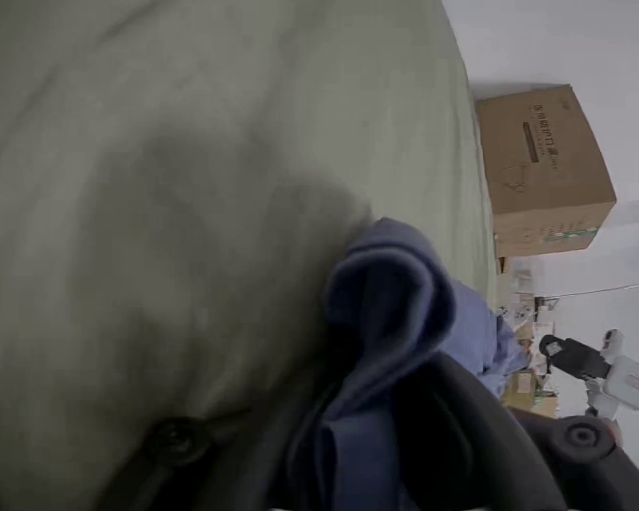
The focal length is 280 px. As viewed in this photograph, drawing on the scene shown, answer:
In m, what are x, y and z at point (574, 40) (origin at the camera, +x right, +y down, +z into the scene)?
(0.928, -0.795, 0.483)

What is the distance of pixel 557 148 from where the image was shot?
0.702 meters

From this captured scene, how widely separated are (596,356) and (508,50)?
1094mm

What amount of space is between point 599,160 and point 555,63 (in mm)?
456

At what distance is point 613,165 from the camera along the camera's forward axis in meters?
0.972

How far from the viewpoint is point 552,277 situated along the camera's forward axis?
2.199 m

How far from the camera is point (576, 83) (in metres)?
0.652

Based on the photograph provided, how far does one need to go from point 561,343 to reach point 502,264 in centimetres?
107.7

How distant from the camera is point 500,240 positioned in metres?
0.997

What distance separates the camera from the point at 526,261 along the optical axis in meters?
1.260

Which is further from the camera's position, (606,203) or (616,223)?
(616,223)

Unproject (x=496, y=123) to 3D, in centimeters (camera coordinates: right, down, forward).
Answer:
(72.9, -54.7, 89.2)

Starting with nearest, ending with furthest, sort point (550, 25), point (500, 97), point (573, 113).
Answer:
point (550, 25) < point (573, 113) < point (500, 97)

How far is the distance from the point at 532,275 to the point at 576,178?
0.773 m

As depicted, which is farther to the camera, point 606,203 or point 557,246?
point 557,246

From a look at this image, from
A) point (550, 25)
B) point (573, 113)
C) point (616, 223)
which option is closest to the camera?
point (550, 25)

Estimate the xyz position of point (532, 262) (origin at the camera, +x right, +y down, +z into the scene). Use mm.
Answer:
(1184, 77, 1236)

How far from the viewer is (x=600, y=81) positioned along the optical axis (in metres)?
0.570

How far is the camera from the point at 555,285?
2.206 meters

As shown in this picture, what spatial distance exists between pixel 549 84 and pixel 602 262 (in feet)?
7.822

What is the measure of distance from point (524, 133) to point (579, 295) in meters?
2.498

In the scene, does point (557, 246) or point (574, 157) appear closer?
point (574, 157)

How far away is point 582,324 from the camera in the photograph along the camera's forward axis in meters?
1.924
